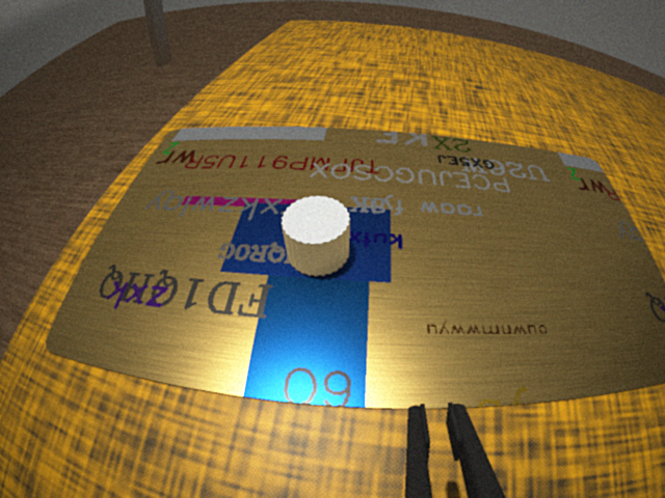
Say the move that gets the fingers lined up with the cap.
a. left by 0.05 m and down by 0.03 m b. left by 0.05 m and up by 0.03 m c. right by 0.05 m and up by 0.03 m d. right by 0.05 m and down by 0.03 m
b
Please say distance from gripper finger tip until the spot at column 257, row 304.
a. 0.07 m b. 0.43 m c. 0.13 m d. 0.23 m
c
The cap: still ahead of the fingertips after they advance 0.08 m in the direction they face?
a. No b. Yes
b
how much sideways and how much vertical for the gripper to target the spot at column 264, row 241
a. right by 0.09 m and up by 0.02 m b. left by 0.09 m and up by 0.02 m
b
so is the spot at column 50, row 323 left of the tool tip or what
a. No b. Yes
b
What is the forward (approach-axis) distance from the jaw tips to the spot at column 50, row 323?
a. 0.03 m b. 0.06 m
b
